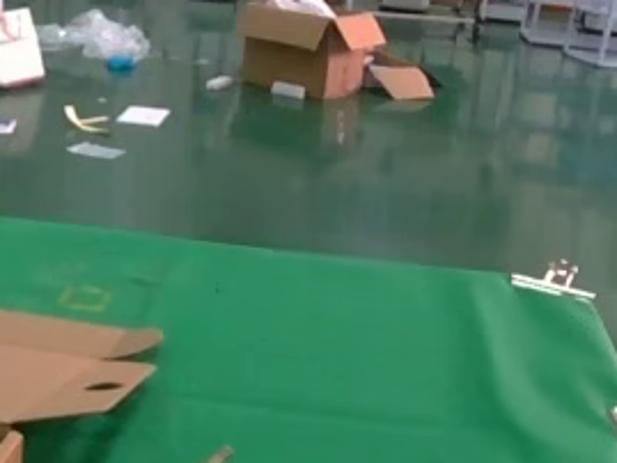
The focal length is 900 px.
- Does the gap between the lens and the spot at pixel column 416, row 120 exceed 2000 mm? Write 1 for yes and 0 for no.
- 1
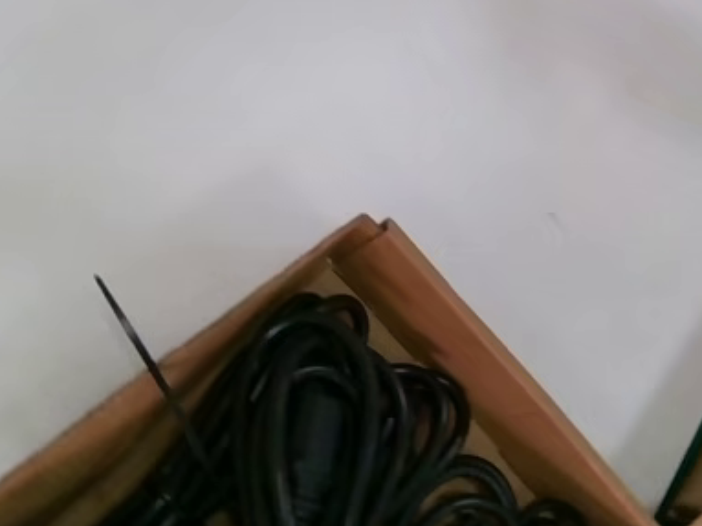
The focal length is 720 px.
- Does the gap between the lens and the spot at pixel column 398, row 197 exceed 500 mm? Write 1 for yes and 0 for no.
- 0
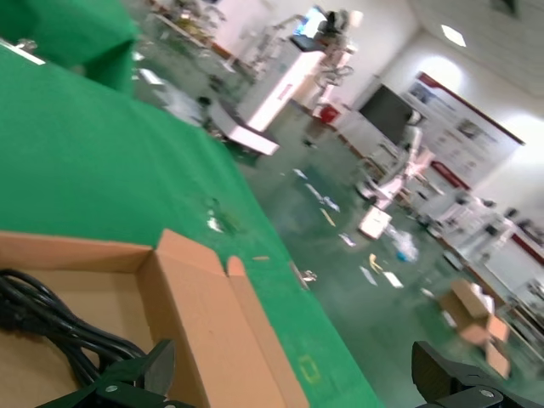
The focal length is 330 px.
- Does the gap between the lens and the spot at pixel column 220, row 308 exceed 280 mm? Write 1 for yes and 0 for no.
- 1
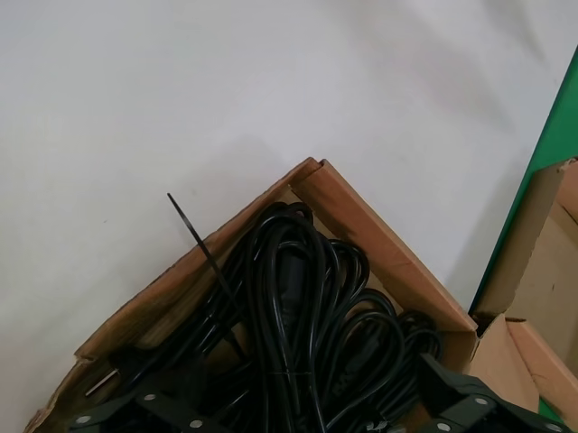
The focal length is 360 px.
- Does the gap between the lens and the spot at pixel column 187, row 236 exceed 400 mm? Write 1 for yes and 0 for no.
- 0
